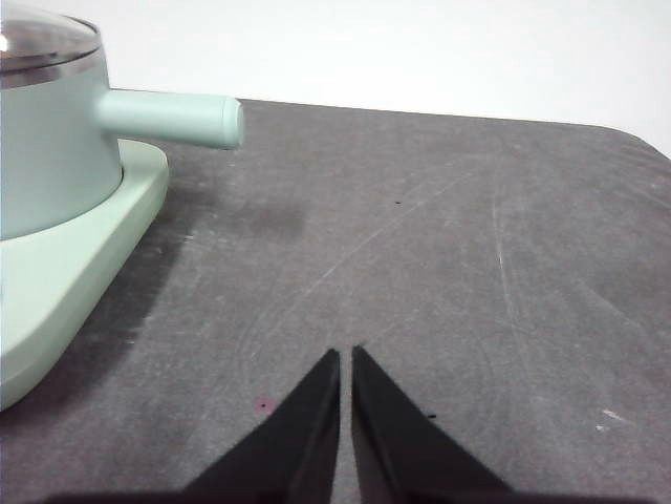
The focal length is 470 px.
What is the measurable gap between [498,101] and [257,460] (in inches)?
27.62

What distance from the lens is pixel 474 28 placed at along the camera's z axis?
63.6 centimetres

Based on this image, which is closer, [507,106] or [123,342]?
[123,342]

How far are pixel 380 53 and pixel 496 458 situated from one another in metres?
0.563

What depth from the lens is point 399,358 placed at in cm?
28.5

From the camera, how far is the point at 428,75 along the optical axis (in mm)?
669

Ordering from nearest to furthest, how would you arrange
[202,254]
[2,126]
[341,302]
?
[2,126], [341,302], [202,254]

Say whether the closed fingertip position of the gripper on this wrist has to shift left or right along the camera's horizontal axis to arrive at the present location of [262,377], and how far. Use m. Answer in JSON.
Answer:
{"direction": "left", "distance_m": 0.046}

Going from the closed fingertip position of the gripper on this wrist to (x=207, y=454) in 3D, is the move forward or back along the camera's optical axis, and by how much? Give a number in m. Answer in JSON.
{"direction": "forward", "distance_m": 0.101}

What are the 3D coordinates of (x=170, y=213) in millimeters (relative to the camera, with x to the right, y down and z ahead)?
(-147, -31, 401)

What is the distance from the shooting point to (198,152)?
1.677 ft

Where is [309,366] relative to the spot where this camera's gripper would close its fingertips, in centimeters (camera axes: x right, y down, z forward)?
(-2.1, 3.8, 15.1)

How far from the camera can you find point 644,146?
65.0 centimetres

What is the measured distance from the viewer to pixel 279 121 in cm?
61.8

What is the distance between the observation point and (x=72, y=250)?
25.6 centimetres

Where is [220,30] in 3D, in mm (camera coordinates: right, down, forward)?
(-165, -295, 638)

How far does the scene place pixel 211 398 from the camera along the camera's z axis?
0.821ft

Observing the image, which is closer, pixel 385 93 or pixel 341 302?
pixel 341 302

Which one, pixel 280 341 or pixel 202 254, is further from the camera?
pixel 202 254

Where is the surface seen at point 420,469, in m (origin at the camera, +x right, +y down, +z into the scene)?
(0.011, 0.032, 0.070)

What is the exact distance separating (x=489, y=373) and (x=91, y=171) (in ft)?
0.874

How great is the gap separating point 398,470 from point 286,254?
0.303 metres

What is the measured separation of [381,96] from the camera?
68.4cm

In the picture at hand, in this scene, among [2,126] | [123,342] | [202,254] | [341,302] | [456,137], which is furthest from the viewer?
[456,137]

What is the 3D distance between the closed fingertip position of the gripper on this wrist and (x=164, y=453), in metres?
0.146

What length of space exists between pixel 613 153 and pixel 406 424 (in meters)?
0.650

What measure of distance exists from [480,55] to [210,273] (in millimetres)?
511
